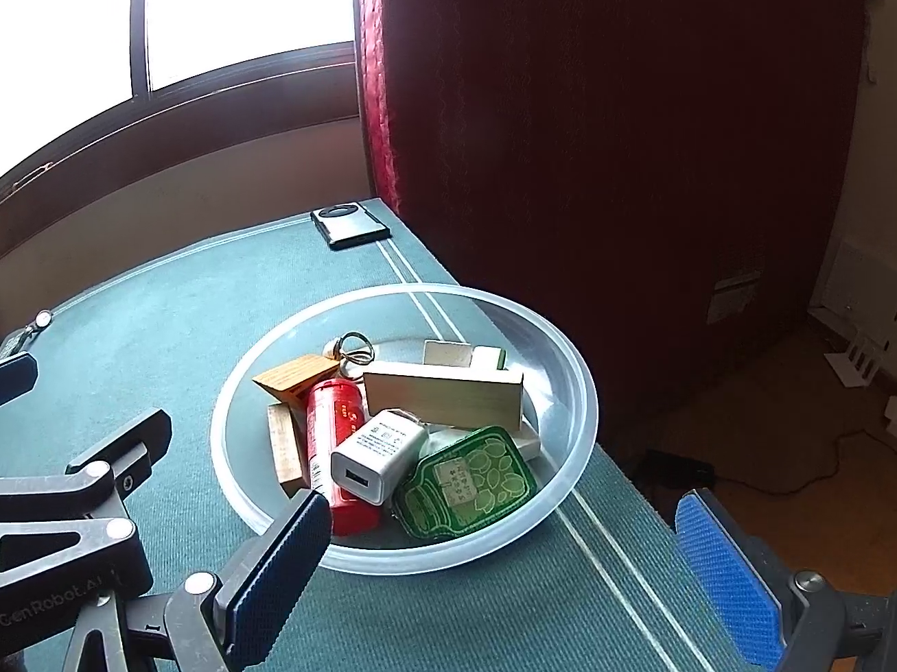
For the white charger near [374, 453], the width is 3.1 cm.
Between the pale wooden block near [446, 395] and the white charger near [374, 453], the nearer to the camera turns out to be the white charger.
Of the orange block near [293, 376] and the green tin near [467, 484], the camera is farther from the orange block.
